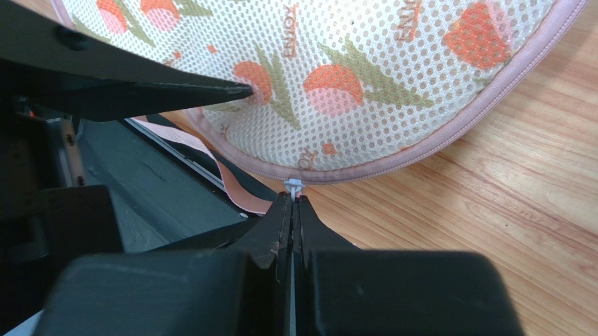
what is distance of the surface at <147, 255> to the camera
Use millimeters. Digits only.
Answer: 35
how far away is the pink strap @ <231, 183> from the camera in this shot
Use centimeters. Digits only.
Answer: 21.3
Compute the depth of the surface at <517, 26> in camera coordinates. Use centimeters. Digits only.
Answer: 9.9
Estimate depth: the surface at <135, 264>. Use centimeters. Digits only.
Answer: 3.4
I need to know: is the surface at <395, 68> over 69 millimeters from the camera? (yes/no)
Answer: Yes.
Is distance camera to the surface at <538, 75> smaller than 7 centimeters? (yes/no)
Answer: No.
